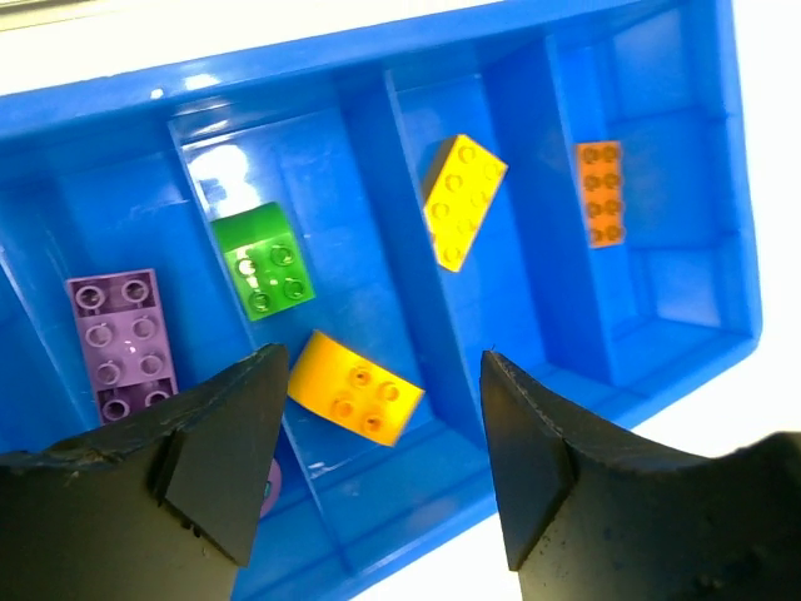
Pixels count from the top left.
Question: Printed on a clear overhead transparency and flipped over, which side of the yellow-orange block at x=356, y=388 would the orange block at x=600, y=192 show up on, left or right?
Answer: left

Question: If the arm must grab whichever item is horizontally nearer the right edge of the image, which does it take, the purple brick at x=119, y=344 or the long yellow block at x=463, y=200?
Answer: the long yellow block

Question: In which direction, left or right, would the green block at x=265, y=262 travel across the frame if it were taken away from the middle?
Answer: left

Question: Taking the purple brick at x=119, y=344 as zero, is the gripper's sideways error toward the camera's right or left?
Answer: right

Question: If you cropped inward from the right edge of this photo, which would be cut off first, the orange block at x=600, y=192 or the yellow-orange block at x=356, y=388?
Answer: the orange block

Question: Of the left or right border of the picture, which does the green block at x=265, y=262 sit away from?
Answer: right

